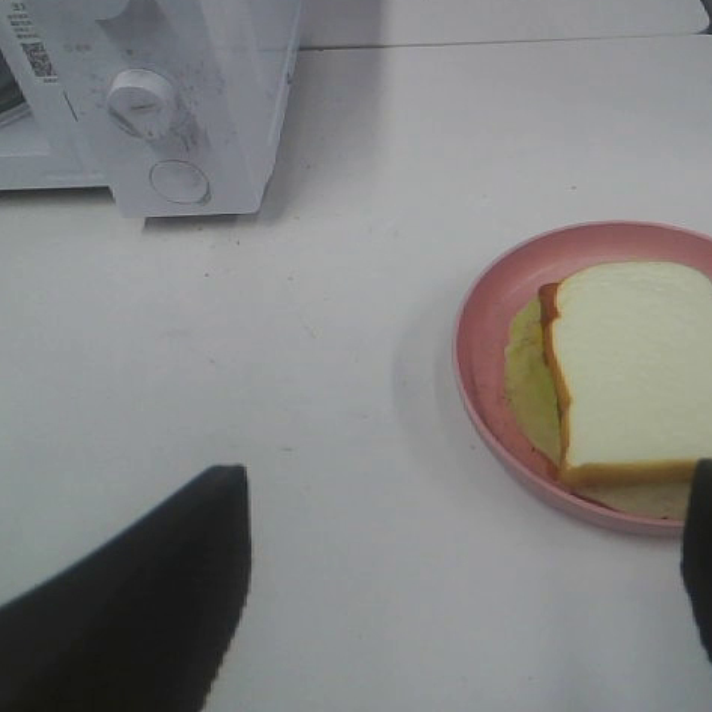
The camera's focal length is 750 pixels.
> how much left or right till im lined up with the sandwich near (664,374)
right 104 mm
> Align with the pink plate near (491,312): left or right?
right
> How far does the hand have to reach forward to get level with the pink plate near (491,312)?
320 mm
